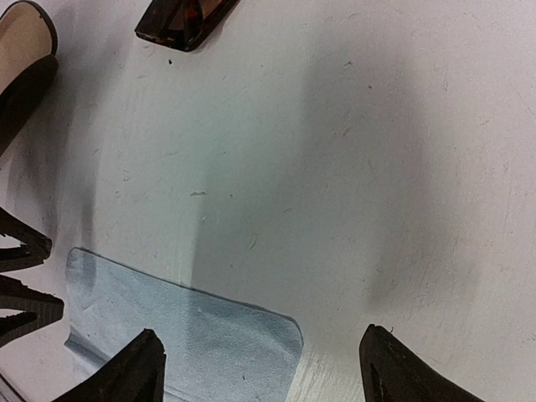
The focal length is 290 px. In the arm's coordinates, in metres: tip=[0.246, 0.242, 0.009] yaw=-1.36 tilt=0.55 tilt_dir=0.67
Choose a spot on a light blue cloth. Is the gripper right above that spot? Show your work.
Light blue cloth: pixel (235, 352)
Where the gripper would land: (276, 325)
Gap right in the picture ≈ -0.019 m
Gap up in the picture ≈ -0.016 m
Picture right, in the arm's axes = (cos(yaw), sin(yaw)) = (cos(-1.36), sin(-1.36)) = (0.209, -0.978)
Picture up, in the arm's axes = (-sin(yaw), cos(yaw)) = (0.978, 0.209)
Move = gap right * picture right + gap up * picture up = -0.019 * (0.209, -0.978) + (-0.016) * (0.978, 0.209) = (-0.020, 0.015) m
Target = tip + move = (0.246, 0.242) + (-0.020, 0.015) = (0.226, 0.257) m
Distance to move = sqrt((-0.020)^2 + 0.015^2) = 0.025 m
Lined up (within 0.02 m)? 0.025 >= 0.02, so no
